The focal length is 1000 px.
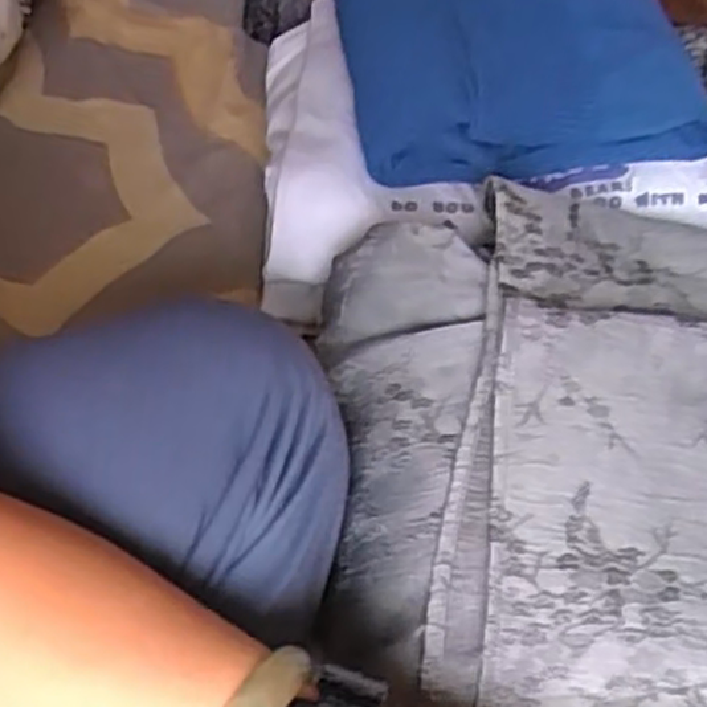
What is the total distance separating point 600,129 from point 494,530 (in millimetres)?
245

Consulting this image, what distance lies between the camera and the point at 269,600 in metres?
0.360

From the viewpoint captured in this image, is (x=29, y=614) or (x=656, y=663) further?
(x=656, y=663)

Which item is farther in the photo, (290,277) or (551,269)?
(290,277)

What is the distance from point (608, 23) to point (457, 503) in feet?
0.975

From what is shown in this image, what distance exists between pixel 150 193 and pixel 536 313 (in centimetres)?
32.6

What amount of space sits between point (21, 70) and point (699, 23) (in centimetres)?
47.1

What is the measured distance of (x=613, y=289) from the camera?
44.2 centimetres

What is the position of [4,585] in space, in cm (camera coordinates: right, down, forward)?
(-10.2, 6.8, 29.5)

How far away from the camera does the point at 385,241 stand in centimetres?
45.8

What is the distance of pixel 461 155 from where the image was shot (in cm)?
51.9

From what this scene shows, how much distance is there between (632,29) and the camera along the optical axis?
536 millimetres

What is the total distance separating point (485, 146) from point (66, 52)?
372 millimetres

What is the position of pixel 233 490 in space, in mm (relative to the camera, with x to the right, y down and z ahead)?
(-42, 48, 351)

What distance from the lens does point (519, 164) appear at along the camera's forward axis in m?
0.537

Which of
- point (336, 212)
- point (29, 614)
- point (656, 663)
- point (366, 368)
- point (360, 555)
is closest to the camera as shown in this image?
point (29, 614)

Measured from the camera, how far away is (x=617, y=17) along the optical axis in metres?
0.542

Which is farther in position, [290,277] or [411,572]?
[290,277]

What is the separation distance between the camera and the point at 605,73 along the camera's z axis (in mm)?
531

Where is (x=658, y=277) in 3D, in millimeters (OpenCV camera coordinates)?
(139, -35, 453)

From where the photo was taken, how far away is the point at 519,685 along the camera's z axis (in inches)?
14.25

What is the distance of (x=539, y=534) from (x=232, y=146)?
1.241 ft

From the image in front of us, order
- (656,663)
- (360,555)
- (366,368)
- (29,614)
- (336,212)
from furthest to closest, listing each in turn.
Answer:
(336,212)
(366,368)
(360,555)
(656,663)
(29,614)
